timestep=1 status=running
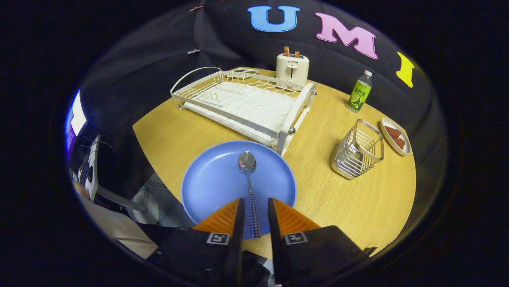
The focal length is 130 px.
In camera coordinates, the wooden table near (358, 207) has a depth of 18 cm.
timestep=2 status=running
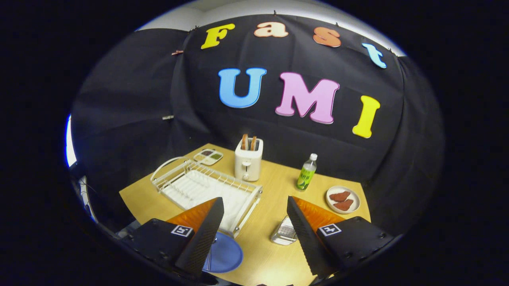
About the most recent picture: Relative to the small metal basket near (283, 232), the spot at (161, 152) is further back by 56 cm.
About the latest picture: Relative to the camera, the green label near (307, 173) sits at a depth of 51 cm.
